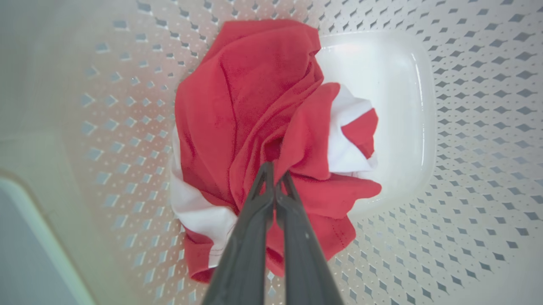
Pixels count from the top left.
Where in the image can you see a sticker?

Not in frame

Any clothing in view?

Yes

